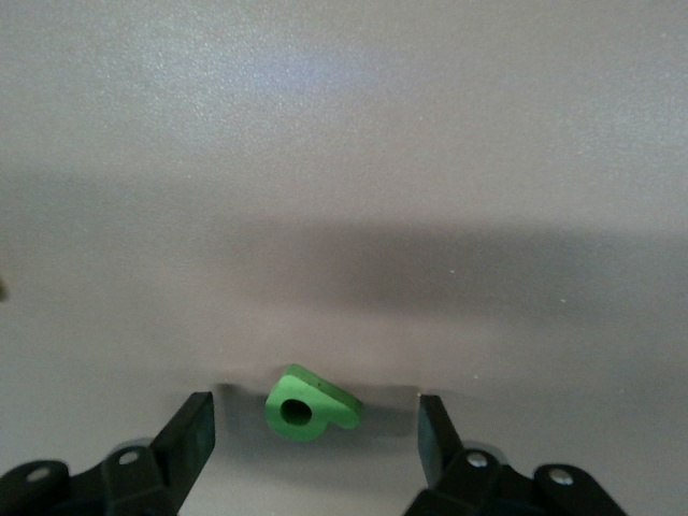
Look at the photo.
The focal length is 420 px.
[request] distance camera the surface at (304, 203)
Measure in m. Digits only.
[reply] 0.142
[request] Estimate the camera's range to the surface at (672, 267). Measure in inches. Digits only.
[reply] 5.5
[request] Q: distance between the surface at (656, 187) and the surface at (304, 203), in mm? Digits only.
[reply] 116
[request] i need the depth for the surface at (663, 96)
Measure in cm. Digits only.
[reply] 13.0
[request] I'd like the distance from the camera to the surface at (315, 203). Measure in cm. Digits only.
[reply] 14.2
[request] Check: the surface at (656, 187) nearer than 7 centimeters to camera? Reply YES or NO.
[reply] NO
